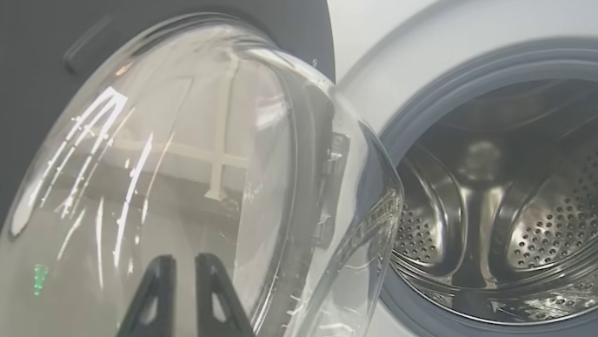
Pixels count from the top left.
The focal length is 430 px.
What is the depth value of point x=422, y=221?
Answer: Its depth is about 76.3 cm.
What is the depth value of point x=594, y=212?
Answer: Its depth is about 71.3 cm.
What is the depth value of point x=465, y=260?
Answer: Its depth is about 77.9 cm.
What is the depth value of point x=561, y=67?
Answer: Its depth is about 41.4 cm.
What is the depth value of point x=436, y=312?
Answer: Its depth is about 50.7 cm.
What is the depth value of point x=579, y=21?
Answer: Its depth is about 40.3 cm.
